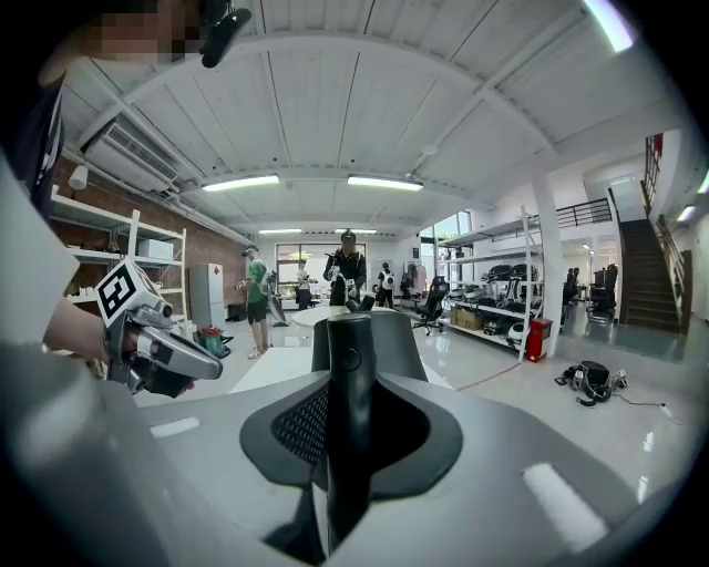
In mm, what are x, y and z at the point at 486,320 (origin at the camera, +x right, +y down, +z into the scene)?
(2153, 514, 2303)

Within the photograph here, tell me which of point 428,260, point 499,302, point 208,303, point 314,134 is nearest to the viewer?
point 314,134

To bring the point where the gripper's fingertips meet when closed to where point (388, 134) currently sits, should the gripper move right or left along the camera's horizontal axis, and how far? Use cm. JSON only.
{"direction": "right", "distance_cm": 41.5}

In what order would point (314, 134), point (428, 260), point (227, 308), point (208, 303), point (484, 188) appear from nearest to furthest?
point (314, 134) → point (484, 188) → point (208, 303) → point (227, 308) → point (428, 260)

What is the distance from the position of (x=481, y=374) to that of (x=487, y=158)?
2.972 meters

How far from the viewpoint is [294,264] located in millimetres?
4896

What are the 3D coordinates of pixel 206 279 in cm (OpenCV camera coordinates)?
(-297.9, -19.3, 271.9)

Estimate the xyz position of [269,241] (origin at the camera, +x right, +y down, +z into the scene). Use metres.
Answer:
(-2.675, -1.483, 4.833)

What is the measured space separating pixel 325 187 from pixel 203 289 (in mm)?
3168

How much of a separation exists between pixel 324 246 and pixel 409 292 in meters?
3.051

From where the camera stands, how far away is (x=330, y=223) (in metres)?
4.333

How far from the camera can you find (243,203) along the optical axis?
3.047m

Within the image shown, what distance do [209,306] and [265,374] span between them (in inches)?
138.12

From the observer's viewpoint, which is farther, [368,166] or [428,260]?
[428,260]

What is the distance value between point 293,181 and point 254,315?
6.947 feet

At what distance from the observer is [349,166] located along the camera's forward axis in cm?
227.9

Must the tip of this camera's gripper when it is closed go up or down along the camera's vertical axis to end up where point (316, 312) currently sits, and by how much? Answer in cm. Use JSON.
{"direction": "down", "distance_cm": 18.1}

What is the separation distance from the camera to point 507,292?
1756 millimetres

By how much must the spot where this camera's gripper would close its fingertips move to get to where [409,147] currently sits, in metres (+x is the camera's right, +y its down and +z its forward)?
(0.743, -1.971, 1.710)

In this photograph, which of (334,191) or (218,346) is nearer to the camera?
(218,346)

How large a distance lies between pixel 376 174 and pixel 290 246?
337.9 cm

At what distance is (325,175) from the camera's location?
228.2 cm

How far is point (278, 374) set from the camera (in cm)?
47.2

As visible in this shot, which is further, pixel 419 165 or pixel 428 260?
pixel 428 260

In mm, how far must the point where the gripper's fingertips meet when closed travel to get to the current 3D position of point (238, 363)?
2596

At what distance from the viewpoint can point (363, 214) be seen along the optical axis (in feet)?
13.934

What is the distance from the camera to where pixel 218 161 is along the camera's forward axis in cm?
164.3
